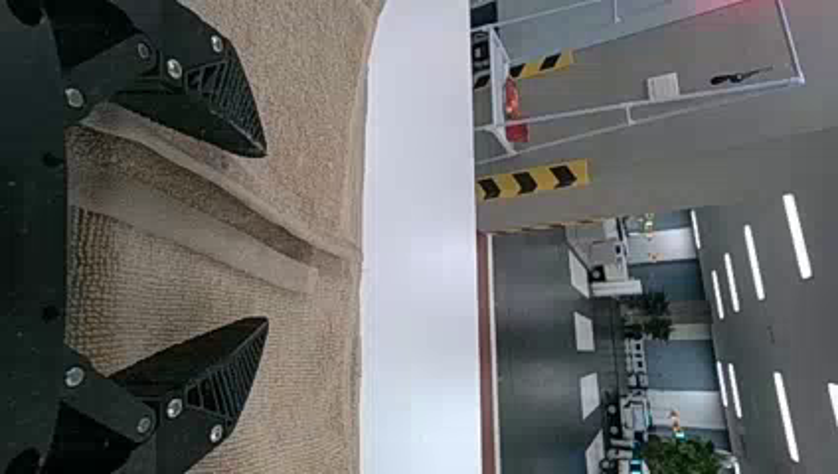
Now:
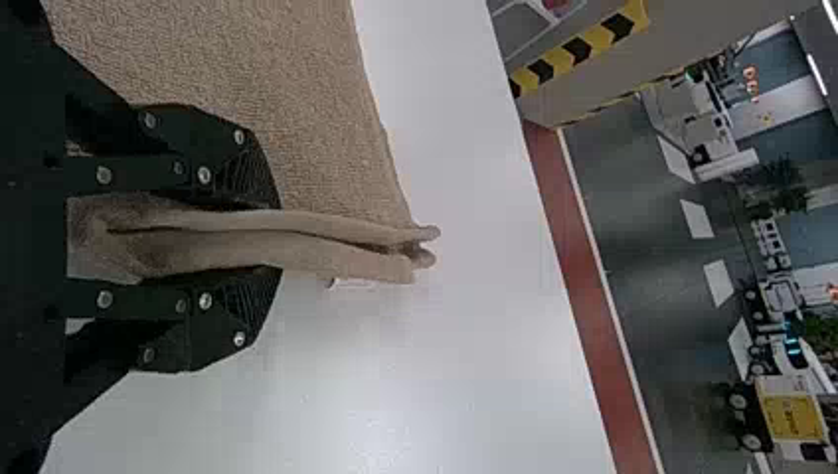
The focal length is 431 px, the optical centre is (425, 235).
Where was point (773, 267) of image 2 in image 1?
[633, 384]
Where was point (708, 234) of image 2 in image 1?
[590, 347]
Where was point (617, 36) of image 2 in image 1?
[560, 183]
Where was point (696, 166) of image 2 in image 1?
[593, 282]
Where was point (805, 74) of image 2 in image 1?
[687, 225]
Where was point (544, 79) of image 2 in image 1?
[490, 196]
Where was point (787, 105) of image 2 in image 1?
[670, 247]
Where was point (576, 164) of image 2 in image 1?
[495, 268]
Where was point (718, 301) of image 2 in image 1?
[585, 411]
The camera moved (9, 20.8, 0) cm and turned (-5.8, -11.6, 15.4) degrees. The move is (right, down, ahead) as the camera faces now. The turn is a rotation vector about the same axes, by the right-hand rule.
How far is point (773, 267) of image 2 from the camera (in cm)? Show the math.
Match in image 1: (633, 384)
Lens distortion: small
With the camera's turn undone = (633, 384) rotated by (5.8, 11.6, -15.4) degrees = (778, 275)
Shift in y = 275 - 267 = 8 px, too small to triangulate
Depth ≈ 1095.1 cm
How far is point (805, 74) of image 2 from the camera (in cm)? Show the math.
Match in image 1: (687, 225)
Lens distortion: small
With the camera's turn undone = (687, 225) rotated by (5.8, 11.6, -15.4) degrees = (809, 81)
Shift in y = 81 - 74 = 7 px, too small to triangulate
Depth ≈ 975.2 cm
